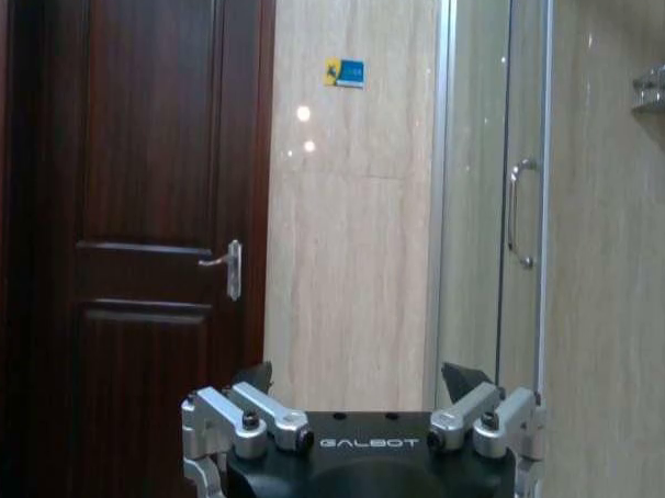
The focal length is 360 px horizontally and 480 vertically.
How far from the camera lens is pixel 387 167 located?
113.0cm

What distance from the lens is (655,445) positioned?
3.805 ft

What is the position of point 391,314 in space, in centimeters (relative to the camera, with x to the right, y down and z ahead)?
(18.8, 15.5, 112.1)

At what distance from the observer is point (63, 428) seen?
3.782ft

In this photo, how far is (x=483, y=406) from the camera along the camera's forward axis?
14.1 cm

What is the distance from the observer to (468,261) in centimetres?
107.6

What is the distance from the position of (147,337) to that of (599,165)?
5.190 ft

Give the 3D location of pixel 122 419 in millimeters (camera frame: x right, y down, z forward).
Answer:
(-693, 422, 1167)

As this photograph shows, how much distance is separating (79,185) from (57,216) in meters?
0.101

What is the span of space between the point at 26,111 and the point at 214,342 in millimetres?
785

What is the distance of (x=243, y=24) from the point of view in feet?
3.950

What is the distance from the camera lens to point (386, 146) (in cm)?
113.1

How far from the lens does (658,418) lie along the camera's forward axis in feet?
3.815

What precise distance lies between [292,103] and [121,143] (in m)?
0.581

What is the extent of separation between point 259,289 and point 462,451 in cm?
99.2

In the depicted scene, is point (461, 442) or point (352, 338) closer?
point (461, 442)

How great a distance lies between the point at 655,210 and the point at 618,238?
15.9 cm

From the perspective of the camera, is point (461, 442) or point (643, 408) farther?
point (643, 408)

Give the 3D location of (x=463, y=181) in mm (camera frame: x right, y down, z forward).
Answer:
(411, -159, 1097)

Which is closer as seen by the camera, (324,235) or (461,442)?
(461,442)

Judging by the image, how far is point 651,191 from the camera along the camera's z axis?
1189 mm
